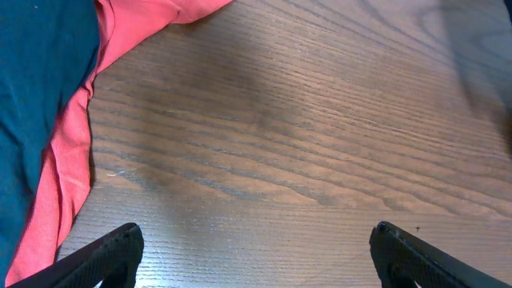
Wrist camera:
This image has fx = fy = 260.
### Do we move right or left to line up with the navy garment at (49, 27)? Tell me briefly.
It's left for the navy garment at (49, 27).

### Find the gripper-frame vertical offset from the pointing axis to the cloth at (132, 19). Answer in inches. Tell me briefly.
You'd move 2.8 inches up.

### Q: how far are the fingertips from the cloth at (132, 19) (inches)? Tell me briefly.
Looks like 8.1 inches.

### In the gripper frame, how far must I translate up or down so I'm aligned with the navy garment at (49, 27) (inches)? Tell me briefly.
Offset is 2.6 inches up.

